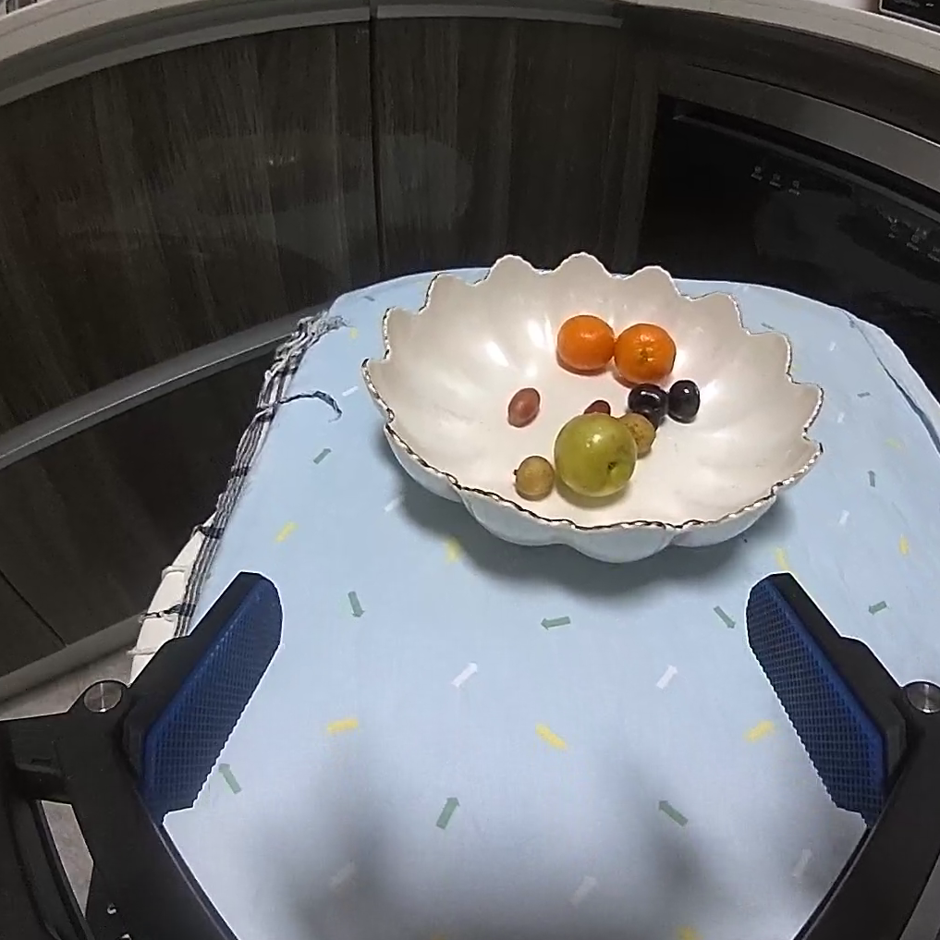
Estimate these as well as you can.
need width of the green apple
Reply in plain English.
Probably around 46mm.

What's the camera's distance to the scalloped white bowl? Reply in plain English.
Around 408mm.

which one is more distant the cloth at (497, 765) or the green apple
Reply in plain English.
The green apple is further away.

